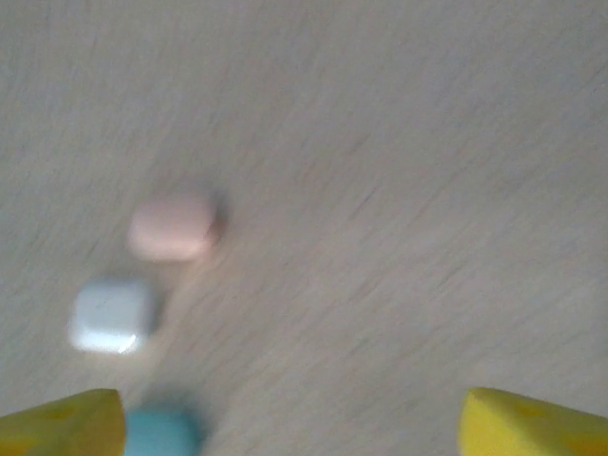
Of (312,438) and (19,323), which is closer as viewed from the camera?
(312,438)

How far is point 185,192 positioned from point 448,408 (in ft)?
0.71

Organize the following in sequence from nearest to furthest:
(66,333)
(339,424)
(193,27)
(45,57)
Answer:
(339,424) → (66,333) → (193,27) → (45,57)

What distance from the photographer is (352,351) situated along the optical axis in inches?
10.46

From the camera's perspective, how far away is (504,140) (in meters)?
0.28

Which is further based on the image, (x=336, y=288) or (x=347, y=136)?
(x=347, y=136)

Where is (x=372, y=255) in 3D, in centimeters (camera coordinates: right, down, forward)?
(4.1, 1.7, 27.7)

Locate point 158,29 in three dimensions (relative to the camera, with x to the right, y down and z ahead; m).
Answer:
(-0.116, -0.158, 0.359)

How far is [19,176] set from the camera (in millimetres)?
355

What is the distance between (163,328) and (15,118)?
23.1cm

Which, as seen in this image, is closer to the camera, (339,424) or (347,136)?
(339,424)

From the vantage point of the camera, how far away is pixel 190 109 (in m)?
0.33

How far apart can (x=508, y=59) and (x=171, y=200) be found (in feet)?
0.76

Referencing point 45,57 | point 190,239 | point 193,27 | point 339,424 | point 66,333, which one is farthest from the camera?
point 45,57

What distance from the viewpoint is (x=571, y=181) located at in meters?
0.26

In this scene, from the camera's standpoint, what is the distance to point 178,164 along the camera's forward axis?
1.063 feet

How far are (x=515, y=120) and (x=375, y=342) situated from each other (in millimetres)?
157

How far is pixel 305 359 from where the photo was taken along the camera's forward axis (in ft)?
0.89

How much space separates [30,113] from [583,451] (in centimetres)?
42.4

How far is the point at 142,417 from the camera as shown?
0.27 metres

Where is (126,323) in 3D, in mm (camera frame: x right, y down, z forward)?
(-113, 61, 280)

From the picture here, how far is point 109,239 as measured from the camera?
1.055 feet

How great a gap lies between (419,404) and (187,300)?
6.20 inches
